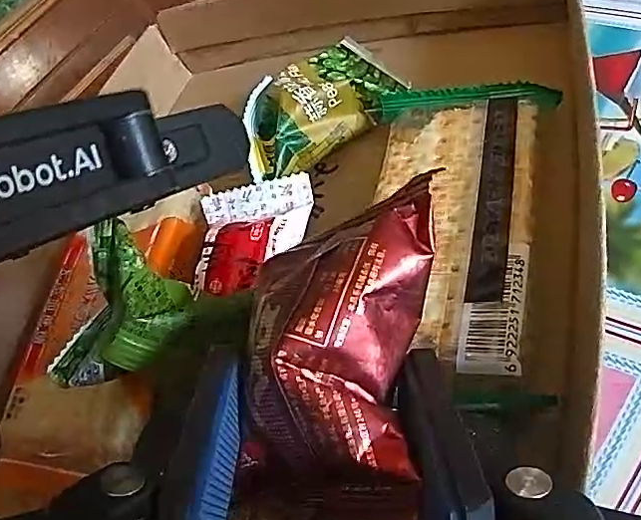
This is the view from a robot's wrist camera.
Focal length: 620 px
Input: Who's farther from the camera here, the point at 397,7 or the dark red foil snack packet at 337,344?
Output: point at 397,7
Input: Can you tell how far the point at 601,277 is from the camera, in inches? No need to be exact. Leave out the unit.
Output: 5
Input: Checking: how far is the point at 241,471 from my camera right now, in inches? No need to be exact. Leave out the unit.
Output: 4
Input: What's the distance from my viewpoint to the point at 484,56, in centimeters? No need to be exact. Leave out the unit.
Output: 23
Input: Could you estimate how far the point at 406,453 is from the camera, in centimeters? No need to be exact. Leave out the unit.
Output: 10
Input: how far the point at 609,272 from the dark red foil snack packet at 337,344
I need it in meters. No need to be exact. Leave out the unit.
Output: 0.09
